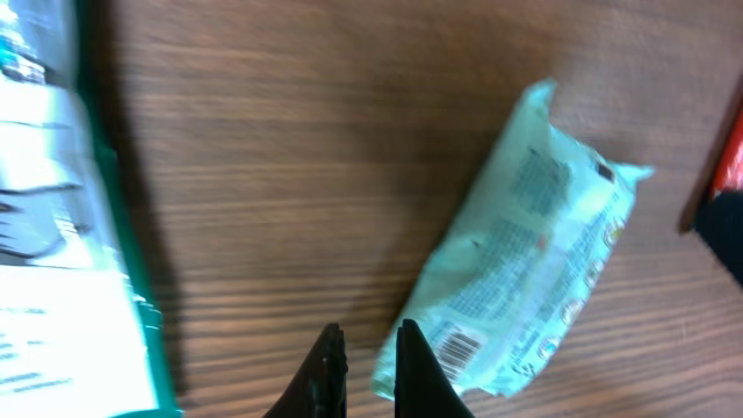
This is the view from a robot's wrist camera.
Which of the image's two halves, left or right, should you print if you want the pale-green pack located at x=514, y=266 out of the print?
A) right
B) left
B
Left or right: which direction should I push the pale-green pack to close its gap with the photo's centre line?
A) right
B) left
B
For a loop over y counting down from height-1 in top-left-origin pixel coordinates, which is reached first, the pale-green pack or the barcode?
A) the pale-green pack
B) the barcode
B
